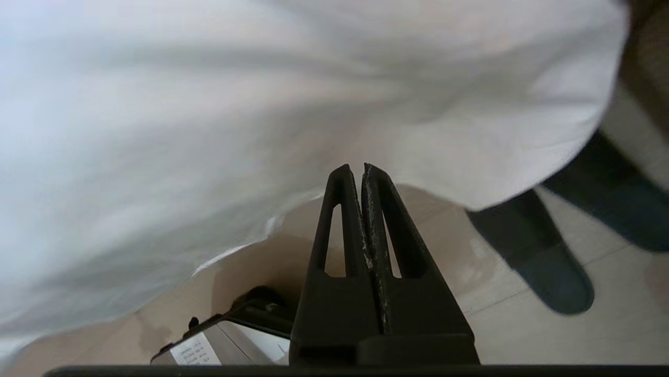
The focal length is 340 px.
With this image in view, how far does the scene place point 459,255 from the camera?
696mm

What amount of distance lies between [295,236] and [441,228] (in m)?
0.321

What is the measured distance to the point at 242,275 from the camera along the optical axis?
0.831 metres

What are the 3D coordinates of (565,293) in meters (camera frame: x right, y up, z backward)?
(0.451, -0.205, -0.659)

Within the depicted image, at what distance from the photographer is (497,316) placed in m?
0.723

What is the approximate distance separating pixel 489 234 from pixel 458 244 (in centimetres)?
6.4

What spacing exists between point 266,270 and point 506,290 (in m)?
0.531

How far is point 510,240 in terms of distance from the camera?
0.665 meters

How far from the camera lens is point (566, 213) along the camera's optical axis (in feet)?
2.095

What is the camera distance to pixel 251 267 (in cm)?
81.8

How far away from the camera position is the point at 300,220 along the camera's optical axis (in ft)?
2.514

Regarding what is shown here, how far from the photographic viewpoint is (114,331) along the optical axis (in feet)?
3.352

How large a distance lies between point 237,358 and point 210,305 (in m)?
0.324

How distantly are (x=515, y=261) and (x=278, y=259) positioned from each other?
0.507 meters

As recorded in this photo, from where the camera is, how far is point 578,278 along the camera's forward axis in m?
0.653

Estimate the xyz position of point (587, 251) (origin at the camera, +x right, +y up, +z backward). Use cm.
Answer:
(48.6, -12.1, -64.8)

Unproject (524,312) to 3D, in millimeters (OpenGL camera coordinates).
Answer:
(397, -261, -708)

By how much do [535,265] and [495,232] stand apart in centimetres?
9.7
